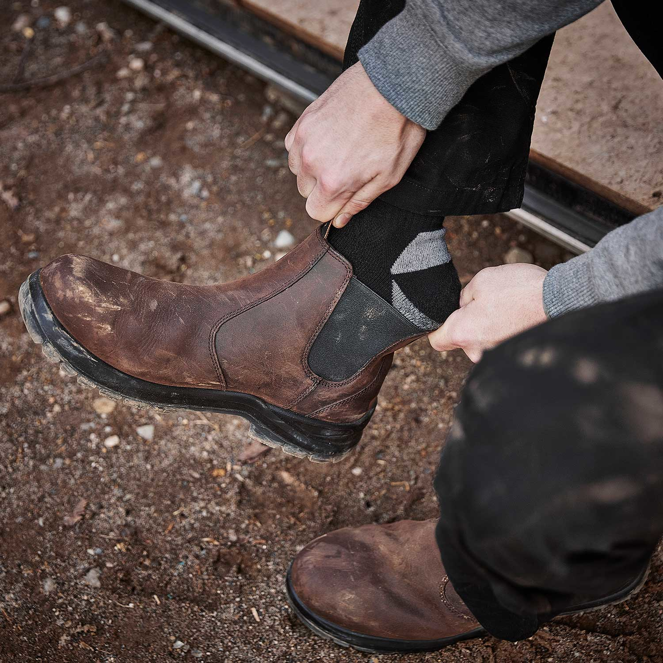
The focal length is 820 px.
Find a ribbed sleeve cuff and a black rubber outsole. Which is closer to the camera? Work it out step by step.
Ribbed sleeve cuff: at (414, 71), depth ≈ 57.3 cm
Black rubber outsole: at (424, 646), depth ≈ 69.3 cm
Compare the depths: 57.3 < 69.3
Closer to the camera: ribbed sleeve cuff
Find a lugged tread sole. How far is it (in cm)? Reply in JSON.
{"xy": [185, 398], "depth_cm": 71.0}
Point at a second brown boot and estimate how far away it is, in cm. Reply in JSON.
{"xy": [228, 344], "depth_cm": 68.8}
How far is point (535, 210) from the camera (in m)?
0.83
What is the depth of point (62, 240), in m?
0.92
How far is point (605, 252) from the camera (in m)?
0.54
